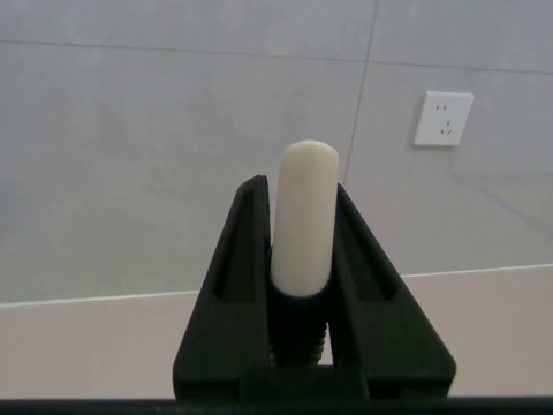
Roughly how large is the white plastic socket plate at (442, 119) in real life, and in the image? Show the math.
True span ≈ 8.3 cm
Edge pixels: (436, 144), (450, 93)
Span in pixels = √((450 − 436)² + (144 − 93)²) = 53 px
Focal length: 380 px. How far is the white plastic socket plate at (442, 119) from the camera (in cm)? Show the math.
Depth = focal length × true span / span in pixels = 380 × 8.3 / 53 = 59.5 cm
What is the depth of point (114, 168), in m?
0.526
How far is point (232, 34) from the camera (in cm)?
48.7
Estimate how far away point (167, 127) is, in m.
0.519
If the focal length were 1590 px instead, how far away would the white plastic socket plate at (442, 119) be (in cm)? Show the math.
Depth = focal length × true span / span in pixels = 1590 × 8.3 / 53 = 249.0 cm
